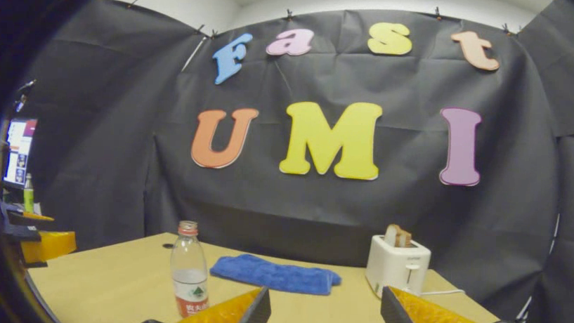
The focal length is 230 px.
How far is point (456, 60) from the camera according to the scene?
65.8cm

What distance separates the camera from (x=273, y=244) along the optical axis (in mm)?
784

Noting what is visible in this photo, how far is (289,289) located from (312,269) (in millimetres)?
120

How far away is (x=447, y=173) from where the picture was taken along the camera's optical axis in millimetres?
598

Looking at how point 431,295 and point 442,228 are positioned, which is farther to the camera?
point 442,228

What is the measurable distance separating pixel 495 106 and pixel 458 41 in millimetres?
421

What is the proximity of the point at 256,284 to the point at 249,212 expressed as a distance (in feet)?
1.124

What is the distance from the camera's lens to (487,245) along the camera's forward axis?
497mm

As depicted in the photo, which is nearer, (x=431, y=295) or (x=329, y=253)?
(x=431, y=295)

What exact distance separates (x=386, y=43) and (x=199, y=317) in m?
1.115

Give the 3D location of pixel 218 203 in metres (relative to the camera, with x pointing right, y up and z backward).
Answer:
(-0.278, -0.183, -0.863)

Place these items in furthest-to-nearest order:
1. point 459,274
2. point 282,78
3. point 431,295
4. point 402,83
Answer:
1. point 282,78
2. point 402,83
3. point 459,274
4. point 431,295

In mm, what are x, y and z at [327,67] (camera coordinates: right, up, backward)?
(153, 461, -883)

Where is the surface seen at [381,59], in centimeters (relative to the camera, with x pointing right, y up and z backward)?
(36.7, 50.7, -80.5)

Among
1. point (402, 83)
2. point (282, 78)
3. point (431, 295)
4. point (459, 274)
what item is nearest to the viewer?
point (431, 295)

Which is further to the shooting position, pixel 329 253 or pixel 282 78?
pixel 282 78

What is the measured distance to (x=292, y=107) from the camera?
88.6cm

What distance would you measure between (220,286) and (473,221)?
2.737 feet

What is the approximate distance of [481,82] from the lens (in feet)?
1.932

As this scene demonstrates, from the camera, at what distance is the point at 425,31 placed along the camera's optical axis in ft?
2.475

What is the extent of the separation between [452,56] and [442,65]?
93mm

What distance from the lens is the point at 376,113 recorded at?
0.746 metres

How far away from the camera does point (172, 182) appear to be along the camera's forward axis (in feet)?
3.153
